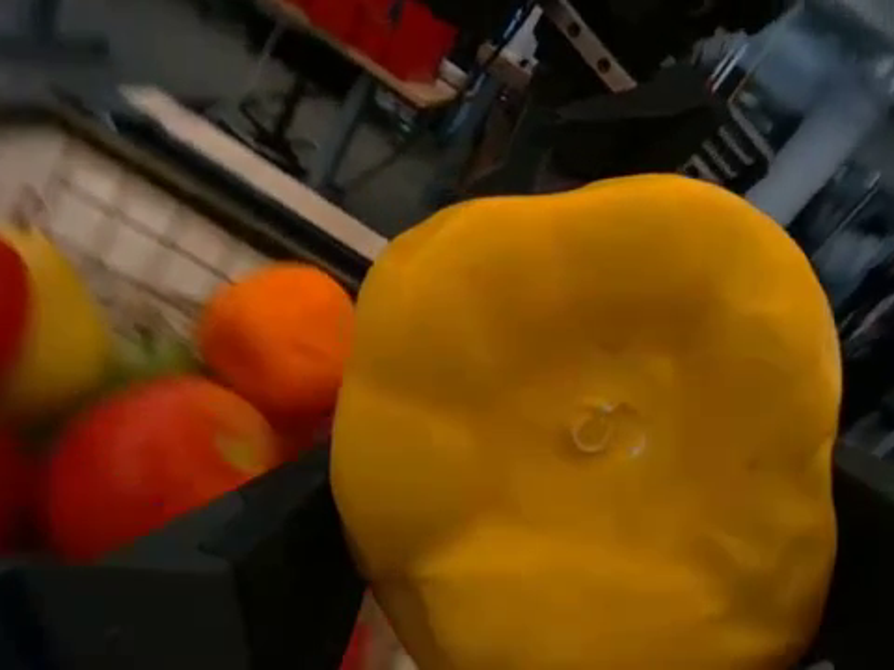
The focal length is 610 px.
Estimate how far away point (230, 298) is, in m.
0.26
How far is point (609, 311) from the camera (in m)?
0.08
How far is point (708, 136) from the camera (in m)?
0.25
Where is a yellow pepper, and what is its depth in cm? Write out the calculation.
Pixel: (585, 415)
Opposite edges: (336, 422), (835, 422)
Apparent span = 835 - 336 = 499 px
True span ≈ 6.3 cm
Distance from the camera = focal length · true span / apparent span = 610 · 6.3 / 499 = 7.7 cm
